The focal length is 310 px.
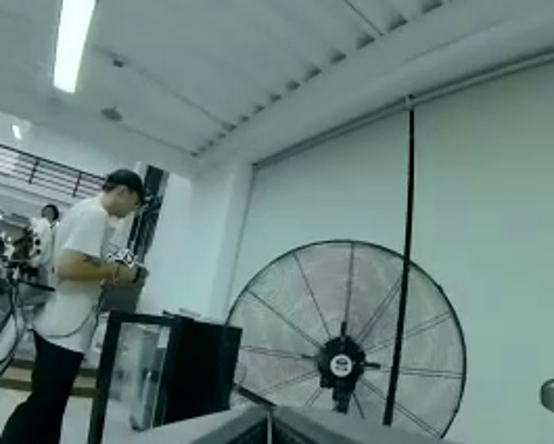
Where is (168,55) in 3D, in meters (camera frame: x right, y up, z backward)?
(-0.917, 1.440, -2.474)

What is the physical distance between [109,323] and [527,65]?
244.6 cm

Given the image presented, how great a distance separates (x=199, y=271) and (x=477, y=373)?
9.376 feet

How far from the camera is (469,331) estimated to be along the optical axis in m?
1.320

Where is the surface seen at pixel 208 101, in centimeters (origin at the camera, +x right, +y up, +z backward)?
(-69.6, 123.7, -309.4)

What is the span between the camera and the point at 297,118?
2.612 m

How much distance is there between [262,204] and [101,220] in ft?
6.347

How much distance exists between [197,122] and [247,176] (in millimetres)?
869

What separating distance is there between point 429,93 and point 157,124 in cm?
300.1

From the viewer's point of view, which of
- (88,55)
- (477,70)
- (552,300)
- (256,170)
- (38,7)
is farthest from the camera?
(256,170)

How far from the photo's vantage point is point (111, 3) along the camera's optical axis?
76.10 inches

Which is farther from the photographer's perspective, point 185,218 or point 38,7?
point 185,218

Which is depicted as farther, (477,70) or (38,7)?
(38,7)

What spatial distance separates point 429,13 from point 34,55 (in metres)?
3.378

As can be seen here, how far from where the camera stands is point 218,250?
3208mm

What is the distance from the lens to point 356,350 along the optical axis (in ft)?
3.130

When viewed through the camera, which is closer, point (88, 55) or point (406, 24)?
point (406, 24)

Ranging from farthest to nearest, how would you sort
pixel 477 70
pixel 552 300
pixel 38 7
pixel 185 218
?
pixel 185 218 > pixel 38 7 > pixel 477 70 > pixel 552 300

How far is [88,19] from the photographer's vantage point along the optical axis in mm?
1633

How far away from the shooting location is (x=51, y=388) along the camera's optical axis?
3.950ft

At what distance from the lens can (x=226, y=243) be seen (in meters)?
3.261

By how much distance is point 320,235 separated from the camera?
7.786 feet

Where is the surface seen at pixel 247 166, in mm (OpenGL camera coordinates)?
(-326, 626, -3508)
